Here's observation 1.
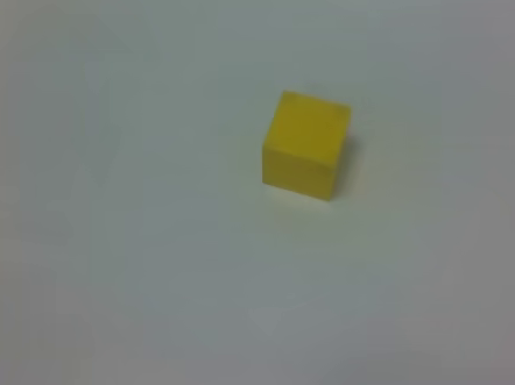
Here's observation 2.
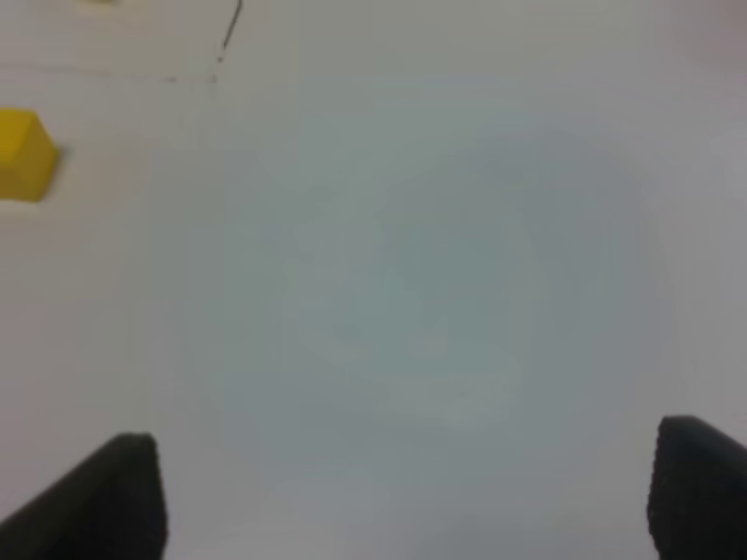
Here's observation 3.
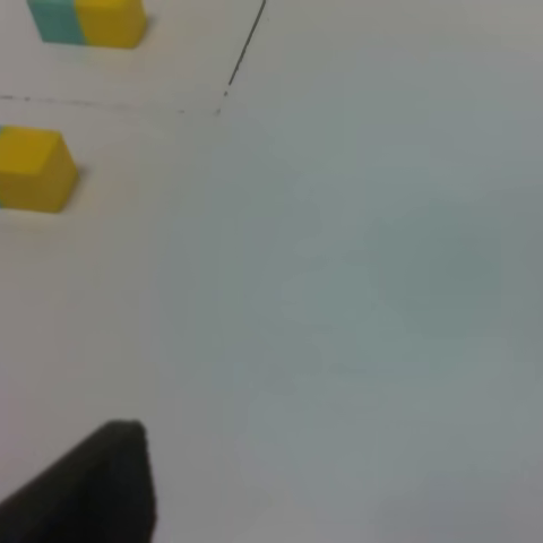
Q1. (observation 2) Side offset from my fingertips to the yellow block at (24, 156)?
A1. 19.2 cm to the left.

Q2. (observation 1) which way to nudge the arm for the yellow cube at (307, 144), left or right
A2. Right.

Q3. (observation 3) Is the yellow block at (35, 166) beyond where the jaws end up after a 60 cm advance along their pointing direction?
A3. No.

